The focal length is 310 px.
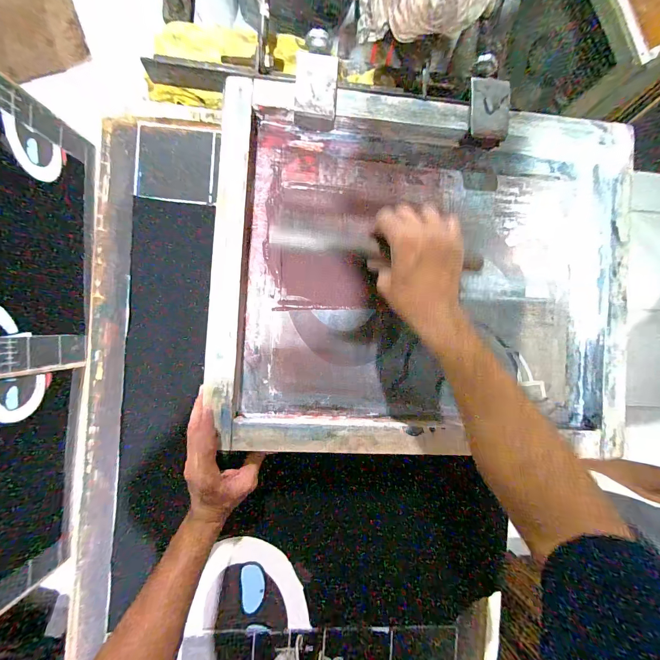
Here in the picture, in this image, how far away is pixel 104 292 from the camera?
429 millimetres

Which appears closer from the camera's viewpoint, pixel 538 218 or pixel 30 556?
pixel 538 218

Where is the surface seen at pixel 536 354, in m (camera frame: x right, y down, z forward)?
(0.306, 0.037, 0.465)

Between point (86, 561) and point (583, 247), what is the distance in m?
0.82

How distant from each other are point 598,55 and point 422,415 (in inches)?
39.66

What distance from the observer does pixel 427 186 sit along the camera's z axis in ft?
1.49

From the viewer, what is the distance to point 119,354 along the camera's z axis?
0.43 m

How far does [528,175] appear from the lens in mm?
468

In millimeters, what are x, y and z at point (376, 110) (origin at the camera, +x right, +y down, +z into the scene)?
(61, -292, 418)

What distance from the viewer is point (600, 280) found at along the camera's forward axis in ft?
1.46

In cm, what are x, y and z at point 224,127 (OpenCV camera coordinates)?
(-13.3, -25.5, 39.5)

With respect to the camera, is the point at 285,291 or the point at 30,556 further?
the point at 30,556

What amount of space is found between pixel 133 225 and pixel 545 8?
3.831ft

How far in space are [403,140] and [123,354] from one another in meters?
0.49

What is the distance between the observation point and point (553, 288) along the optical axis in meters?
0.47

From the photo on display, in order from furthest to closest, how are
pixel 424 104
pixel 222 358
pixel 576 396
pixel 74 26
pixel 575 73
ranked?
pixel 74 26 → pixel 575 73 → pixel 576 396 → pixel 424 104 → pixel 222 358

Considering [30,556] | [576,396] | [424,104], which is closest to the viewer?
[424,104]

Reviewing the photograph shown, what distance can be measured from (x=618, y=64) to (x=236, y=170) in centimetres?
93.6

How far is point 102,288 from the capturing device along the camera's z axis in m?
0.43

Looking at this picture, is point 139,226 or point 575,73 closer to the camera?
point 139,226

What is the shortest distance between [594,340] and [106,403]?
0.69m

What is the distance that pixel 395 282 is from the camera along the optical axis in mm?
330

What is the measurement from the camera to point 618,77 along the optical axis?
2.414 ft
